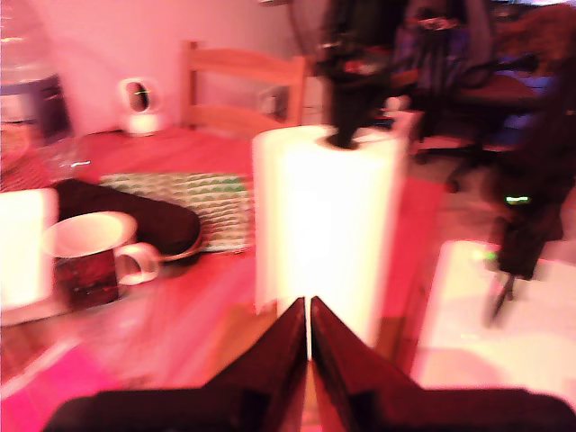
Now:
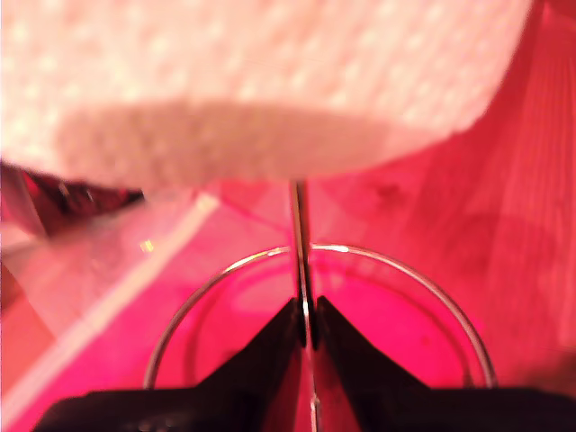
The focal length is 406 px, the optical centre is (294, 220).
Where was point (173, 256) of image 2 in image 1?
[133, 333]
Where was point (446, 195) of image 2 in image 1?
hidden
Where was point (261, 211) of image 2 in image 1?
[187, 312]
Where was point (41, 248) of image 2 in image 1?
[55, 321]
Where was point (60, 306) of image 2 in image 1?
[65, 354]
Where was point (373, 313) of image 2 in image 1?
hidden
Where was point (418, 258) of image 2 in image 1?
hidden
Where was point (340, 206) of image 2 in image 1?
[232, 314]
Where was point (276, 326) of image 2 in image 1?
on the gripper
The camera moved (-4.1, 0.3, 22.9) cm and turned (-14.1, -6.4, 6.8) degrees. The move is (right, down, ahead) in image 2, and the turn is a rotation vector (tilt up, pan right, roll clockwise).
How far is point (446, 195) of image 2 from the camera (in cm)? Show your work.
Same point in image 1: hidden, so can't triangulate
Estimated depth: about 24.8 cm
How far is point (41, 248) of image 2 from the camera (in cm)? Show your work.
Same point in image 1: (55, 321)
Lens distortion: small
Corrected for the turn = (55, 321) rotated by (14.1, 6.4, -6.8) degrees = (126, 239)
Disparity in x = 126 - 41 = 85 px
Pixels from centre = 126 - 294 = -168 px
Depth = (focal length * move right - pixels from centre * move ahead) / disparity = (406 * (-4.1) - (-168) * 22.9) / 85 = (-1664.6 - (-3847.2)) / 85 = 2182.6 / 85 = 25.7 cm
